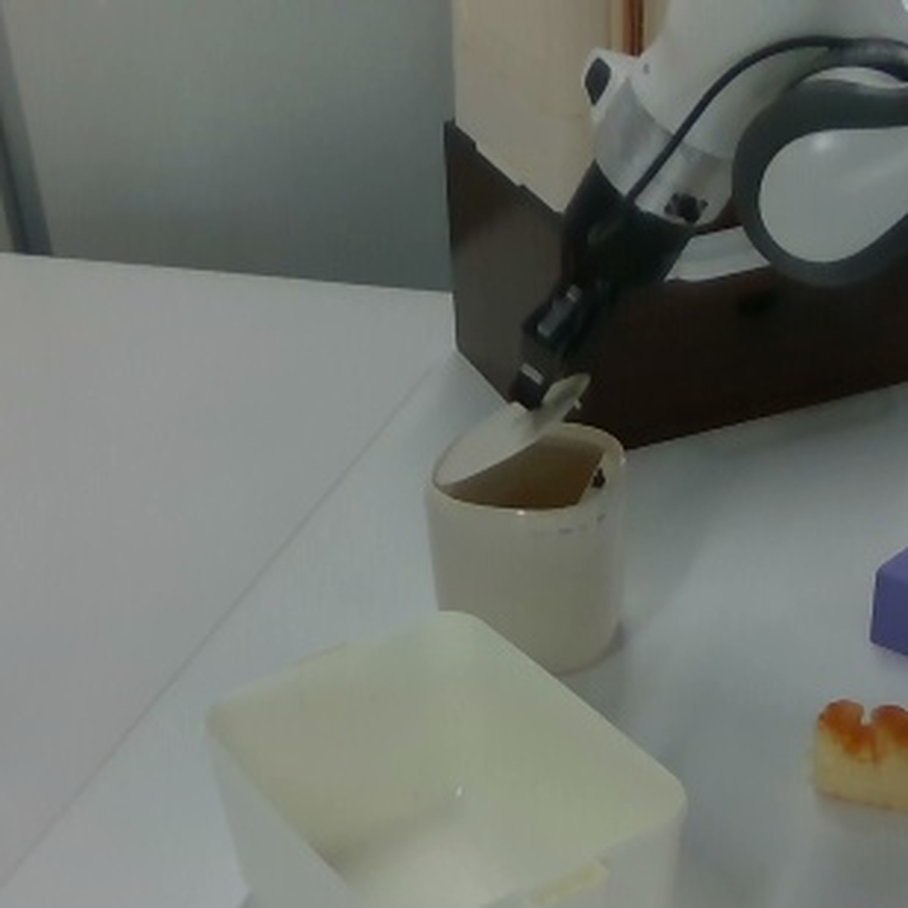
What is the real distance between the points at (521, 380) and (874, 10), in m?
0.328
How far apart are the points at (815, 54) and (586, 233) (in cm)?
17.0
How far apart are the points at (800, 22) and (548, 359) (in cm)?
25.7
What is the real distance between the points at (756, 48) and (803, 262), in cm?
12.6
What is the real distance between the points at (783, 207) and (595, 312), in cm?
22.1
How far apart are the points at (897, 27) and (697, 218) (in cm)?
14.7
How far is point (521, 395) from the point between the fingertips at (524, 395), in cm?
1.5
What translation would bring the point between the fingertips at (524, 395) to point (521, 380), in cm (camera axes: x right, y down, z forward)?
-0.3, -0.6, -2.2
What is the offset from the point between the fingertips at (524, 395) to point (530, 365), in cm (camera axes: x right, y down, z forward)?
0.2, -1.4, -3.2
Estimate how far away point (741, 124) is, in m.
0.998
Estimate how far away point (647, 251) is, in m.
1.065
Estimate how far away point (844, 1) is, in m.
0.943
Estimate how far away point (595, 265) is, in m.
1.077
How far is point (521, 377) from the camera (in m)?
1.175
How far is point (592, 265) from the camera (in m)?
1.078
